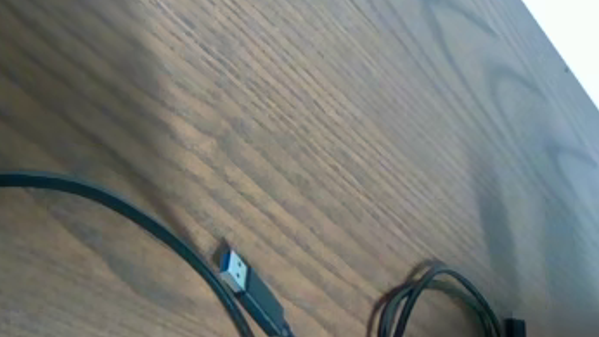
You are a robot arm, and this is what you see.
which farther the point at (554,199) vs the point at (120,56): the point at (554,199)
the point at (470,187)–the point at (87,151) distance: 26.8 cm
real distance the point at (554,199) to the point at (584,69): 15.0 cm
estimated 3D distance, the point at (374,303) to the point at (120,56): 17.7 cm
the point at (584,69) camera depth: 56.3 cm
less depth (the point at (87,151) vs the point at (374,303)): the point at (87,151)
